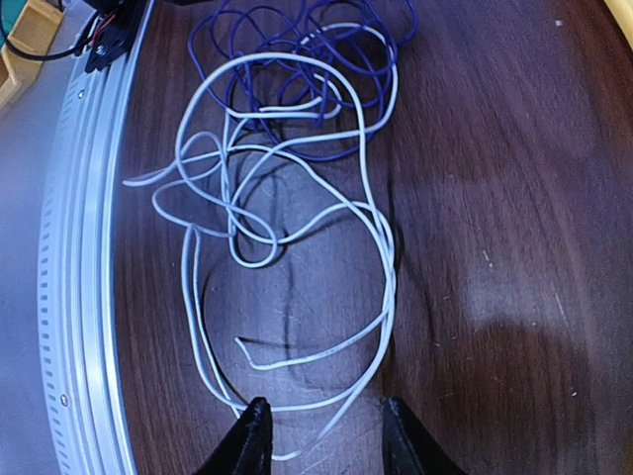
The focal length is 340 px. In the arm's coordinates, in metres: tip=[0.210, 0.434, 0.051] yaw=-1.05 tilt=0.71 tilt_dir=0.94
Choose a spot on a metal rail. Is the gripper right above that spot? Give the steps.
Metal rail: pixel (79, 297)
Spot straight below the gripper: (357, 389)
Error right in the picture ≈ -0.205 m
Error up in the picture ≈ 0.037 m
Picture right, in the arm's axes = (cos(yaw), sin(yaw)) = (cos(-1.05), sin(-1.05)) = (0.498, -0.867)
Picture up, in the arm's axes = (-sin(yaw), cos(yaw)) = (0.867, 0.498)
Move = error right × picture right + error up × picture up = -0.205 × (0.498, -0.867) + 0.037 × (0.867, 0.498) = (-0.070, 0.196) m
New position = tip + move = (0.210, 0.434) + (-0.070, 0.196) = (0.140, 0.630) m
Length of the move = √((-0.070)² + 0.196²) = 0.208 m
Lined up (within 0.02 m)? 0.208 ≥ 0.02, so no
